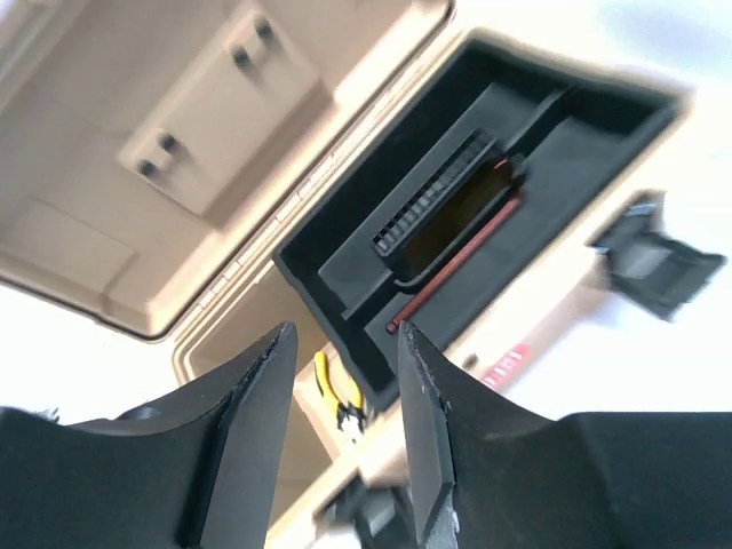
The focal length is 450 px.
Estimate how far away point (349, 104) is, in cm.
43.0
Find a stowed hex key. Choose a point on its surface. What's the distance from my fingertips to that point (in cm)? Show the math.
Where the fingertips would meet: at (347, 331), depth ≈ 14.9 cm
Stowed hex key: at (453, 269), depth ≈ 36.6 cm
Ahead = object depth - fingertip depth = 36.6 - 14.9 = 21.7 cm
Right of the fingertips ≈ 7.7 cm
Down from the fingertips ≈ -2.6 cm
Distance = √(ahead² + right² + down²) = √(21.7² + 7.7² + (-2.6)²) = 23.2 cm
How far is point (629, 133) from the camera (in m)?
0.32
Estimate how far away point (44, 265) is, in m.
0.39
